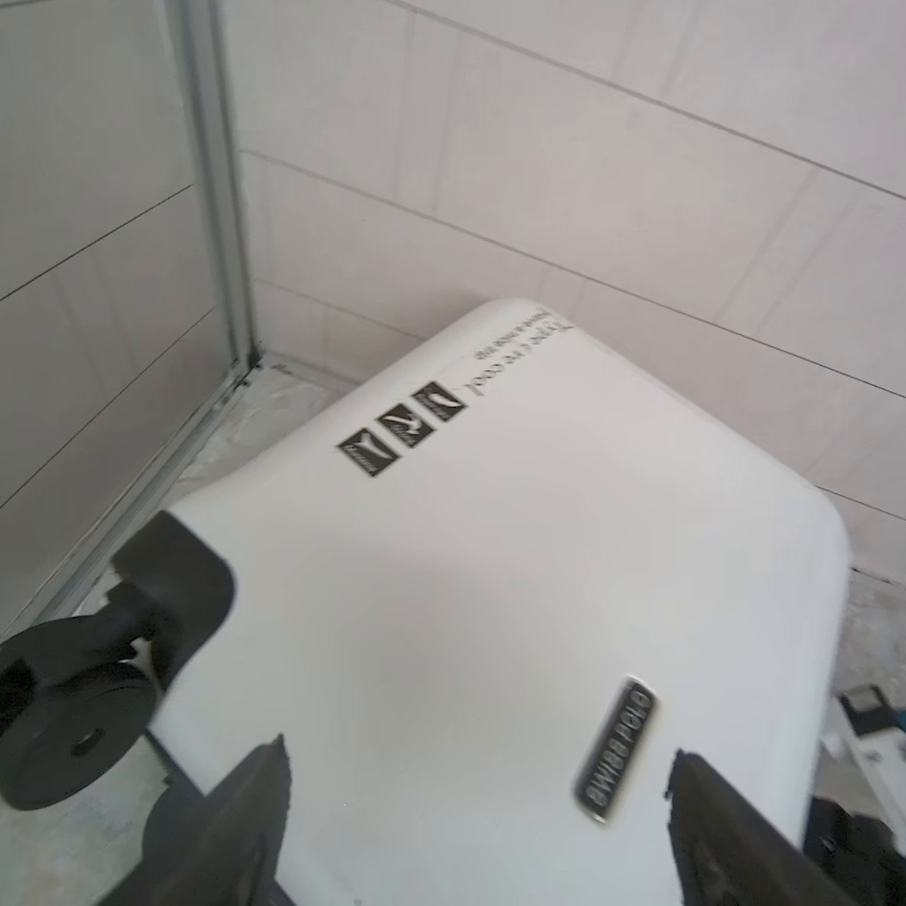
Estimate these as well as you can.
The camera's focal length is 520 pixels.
Lining my fingers up with the small metal badge seen at 615,750 takes a sideways move of six centimetres right.
Along the tool axis, the small metal badge seen at 615,750 sits beyond the tool tip by eight centimetres.
